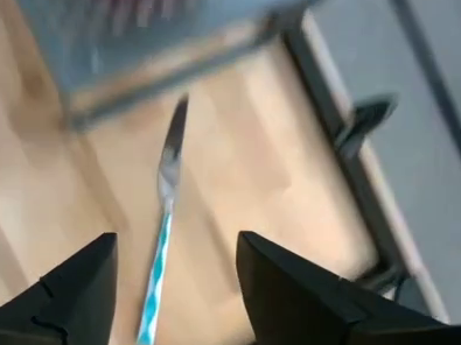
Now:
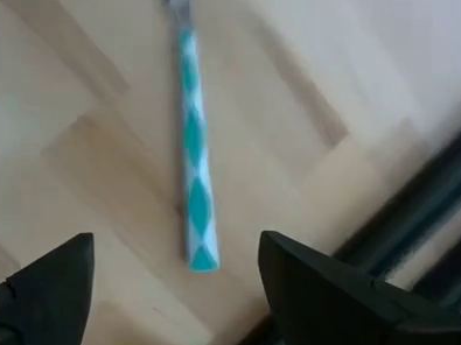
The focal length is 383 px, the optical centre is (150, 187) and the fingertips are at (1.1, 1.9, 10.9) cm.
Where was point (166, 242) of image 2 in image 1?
[127, 324]
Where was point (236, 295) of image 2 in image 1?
out of view
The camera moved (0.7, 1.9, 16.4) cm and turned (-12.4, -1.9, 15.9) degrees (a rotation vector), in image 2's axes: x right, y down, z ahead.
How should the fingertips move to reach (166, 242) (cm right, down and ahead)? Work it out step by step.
Same point in image 1: (127, 324)
Lens distortion: small
With the camera's turn undone = (127, 324) rotated by (12.4, 1.9, -15.9) degrees = (166, 236)
Shift in y = 236 - 242 = -6 px, too small to triangulate
Estimated depth ≈ 20.2 cm
Right of the camera = (x - centre x) * depth / focal length = (166 - 150) * 20.2 / 383 = 0.8 cm
Down from the camera = (y - centre y) * depth / focal length = (242 - 187) * 20.2 / 383 = 2.9 cm
Offset = (right, down, depth) - fingertips = (0.8, 2.9, 20.2) - (1.1, 1.9, 10.9) = (-0.3, 1.0, 9.3) cm
Is that point where the fingertips would close? no
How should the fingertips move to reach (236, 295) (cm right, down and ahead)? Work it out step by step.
Same point in image 1: out of view, so can't triangulate
Estimated depth ≈ 21.3 cm
Right of the camera = (x - centre x) * depth / focal length = (236 - 150) * 21.3 / 383 = 4.8 cm
Down from the camera = (y - centre y) * depth / focal length = (295 - 187) * 21.3 / 383 = 6.0 cm
Offset = (right, down, depth) - fingertips = (4.8, 6.0, 21.3) - (1.1, 1.9, 10.9) = (3.7, 4.1, 10.4) cm
Is that point where the fingertips would close? no
